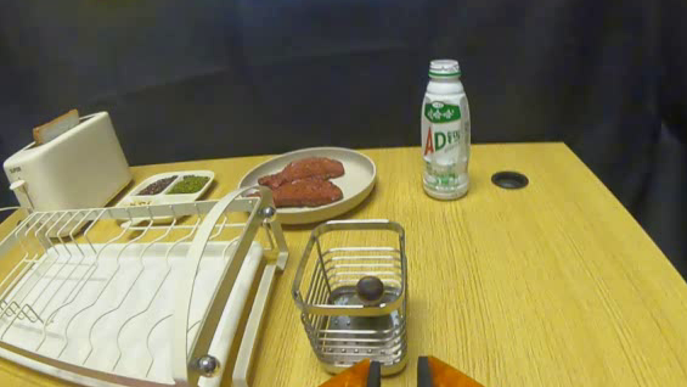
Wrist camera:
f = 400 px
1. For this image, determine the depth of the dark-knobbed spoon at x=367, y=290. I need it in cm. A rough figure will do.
29
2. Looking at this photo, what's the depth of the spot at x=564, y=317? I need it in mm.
291
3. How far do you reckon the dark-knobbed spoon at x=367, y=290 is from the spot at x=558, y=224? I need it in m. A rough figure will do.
0.28
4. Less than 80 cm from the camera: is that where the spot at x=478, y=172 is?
yes
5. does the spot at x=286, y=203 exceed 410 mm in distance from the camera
yes
